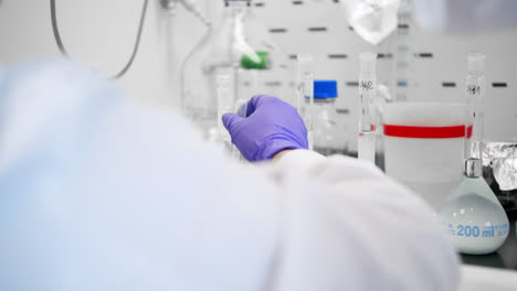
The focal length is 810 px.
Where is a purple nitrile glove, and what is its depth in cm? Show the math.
Pixel: (266, 128)
Opposite edges: (228, 129), (305, 128)
Apparent span = √((305 - 228)² + (129 - 128)²) = 77 px
Actual span ≈ 10.5 cm
Depth = focal length × actual span / apparent span = 810 × 10.5 / 77 = 110.5 cm
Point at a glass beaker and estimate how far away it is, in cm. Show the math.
Pixel: (425, 147)
Opposite edges: (417, 101), (436, 209)
Apparent span = √((436 - 417)² + (209 - 101)²) = 110 px
Actual span ≈ 17.1 cm
Depth = focal length × actual span / apparent span = 810 × 17.1 / 110 = 125.9 cm
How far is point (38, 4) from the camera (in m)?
1.208
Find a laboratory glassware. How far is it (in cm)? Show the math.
Pixel: (474, 193)
Opposite edges: (474, 52), (476, 252)
Apparent span = √((476 - 474)² + (252 - 52)²) = 200 px
Actual span ≈ 27.7 cm
Depth = focal length × actual span / apparent span = 810 × 27.7 / 200 = 112.2 cm
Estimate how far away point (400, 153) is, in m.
1.277
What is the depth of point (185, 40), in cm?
163.8
